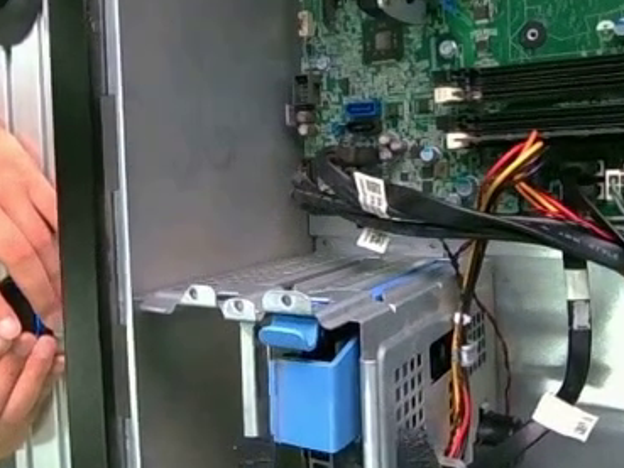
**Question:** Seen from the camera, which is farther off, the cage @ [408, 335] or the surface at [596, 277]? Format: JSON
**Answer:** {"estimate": "surface at [596, 277]"}

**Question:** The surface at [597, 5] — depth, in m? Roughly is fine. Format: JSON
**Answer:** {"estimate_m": 0.28}

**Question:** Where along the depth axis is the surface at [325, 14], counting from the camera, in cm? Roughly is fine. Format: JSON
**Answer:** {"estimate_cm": 33}

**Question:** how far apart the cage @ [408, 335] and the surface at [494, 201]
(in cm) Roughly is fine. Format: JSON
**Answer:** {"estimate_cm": 6}

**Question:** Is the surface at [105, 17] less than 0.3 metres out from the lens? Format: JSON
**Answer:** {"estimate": true}

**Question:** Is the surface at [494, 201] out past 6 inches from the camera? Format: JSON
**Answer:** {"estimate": true}

